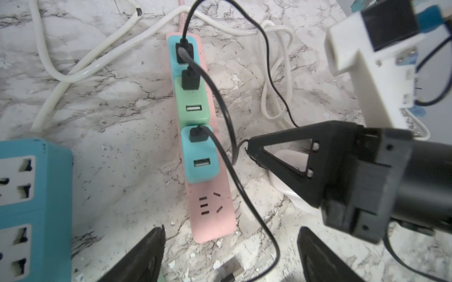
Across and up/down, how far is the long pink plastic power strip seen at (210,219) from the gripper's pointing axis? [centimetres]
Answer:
left: 1.7 cm, then down: 4.2 cm
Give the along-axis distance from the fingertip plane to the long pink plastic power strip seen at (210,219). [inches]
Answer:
1.7 in
